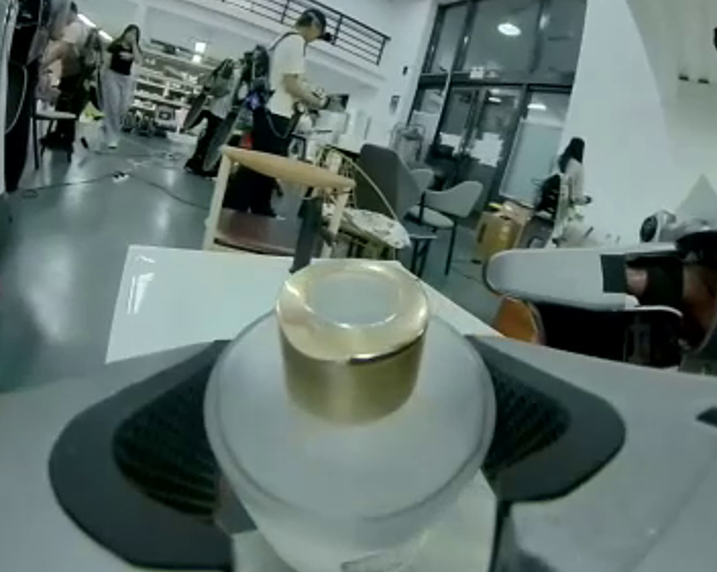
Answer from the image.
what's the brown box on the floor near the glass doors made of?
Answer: cardboard, by the look of it
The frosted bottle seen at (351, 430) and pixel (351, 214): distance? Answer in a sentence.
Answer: In the real scene, the frosted bottle seen at (351, 430) and pixel (351, 214) are separated by 1.34 metres, point to point.
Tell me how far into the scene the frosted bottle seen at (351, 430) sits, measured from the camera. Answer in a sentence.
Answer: The distance between the camera and the frosted bottle seen at (351, 430) comes out to 0.09 metres.
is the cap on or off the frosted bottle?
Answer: The cap is on the bottle.
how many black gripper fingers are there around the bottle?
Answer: two
